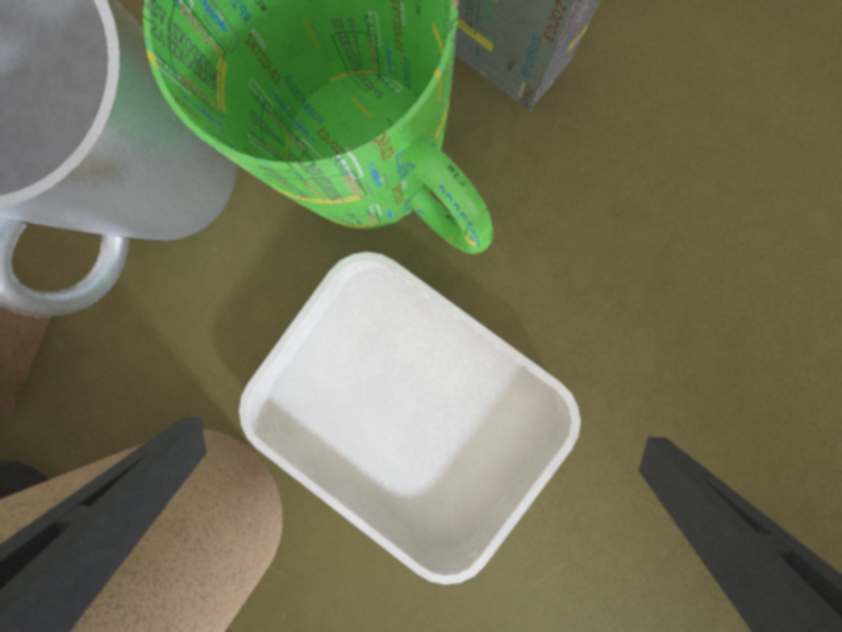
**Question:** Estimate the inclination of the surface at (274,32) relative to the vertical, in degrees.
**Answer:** 4 deg

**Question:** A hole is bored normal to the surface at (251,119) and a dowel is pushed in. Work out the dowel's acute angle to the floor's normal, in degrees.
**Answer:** 86 deg

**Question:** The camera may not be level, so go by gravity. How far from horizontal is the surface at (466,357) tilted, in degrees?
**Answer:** 0 deg

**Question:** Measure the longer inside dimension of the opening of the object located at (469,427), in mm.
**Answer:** 121 millimetres

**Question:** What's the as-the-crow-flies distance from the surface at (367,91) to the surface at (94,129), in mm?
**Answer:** 112 millimetres

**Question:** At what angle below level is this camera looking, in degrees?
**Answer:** 87 deg

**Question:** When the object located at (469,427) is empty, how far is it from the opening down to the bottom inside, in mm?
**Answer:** 20 millimetres

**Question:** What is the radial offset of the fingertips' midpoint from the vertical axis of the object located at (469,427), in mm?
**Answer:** 18 millimetres

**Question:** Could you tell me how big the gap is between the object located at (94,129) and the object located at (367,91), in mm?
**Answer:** 17 millimetres

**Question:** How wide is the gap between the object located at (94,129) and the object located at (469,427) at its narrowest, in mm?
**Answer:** 67 millimetres

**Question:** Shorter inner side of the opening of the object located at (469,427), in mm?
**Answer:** 95 millimetres

